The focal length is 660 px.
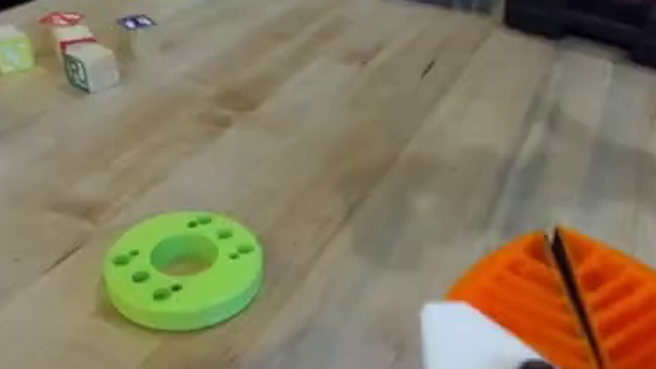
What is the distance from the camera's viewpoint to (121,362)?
35.1 centimetres

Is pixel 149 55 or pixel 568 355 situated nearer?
pixel 568 355

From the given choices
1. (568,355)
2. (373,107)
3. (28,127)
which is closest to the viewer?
(568,355)

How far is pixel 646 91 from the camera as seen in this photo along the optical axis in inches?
26.45

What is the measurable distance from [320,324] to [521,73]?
42.4 centimetres

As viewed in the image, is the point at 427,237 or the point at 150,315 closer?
the point at 150,315

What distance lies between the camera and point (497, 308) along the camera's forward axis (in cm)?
14.1

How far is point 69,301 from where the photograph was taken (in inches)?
15.24

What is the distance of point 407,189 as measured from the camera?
49.7 cm

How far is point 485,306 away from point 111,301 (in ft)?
0.97

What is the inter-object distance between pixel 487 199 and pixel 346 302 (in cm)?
15.9

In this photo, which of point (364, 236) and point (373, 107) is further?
point (373, 107)

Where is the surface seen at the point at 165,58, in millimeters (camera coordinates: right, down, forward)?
(-153, -119, 657)

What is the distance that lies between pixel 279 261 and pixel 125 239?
0.09m

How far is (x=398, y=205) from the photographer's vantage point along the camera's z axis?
0.48 metres

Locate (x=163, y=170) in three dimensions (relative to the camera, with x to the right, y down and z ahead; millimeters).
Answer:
(-119, -9, 499)

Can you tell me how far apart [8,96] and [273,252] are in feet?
0.96

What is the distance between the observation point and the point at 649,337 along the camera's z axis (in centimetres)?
13.1

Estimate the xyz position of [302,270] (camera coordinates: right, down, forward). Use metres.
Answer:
(-0.015, 0.054, 0.416)

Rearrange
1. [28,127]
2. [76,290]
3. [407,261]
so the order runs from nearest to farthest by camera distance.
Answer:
[76,290] → [407,261] → [28,127]

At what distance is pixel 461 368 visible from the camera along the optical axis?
11.8cm

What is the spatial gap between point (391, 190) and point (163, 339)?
20.4cm

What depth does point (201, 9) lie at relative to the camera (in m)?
0.77
